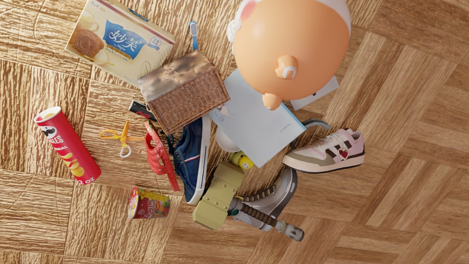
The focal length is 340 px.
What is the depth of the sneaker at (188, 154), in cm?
95.8
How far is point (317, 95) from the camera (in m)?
0.974
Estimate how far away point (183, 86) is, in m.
0.765
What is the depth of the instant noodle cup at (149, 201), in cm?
104.7
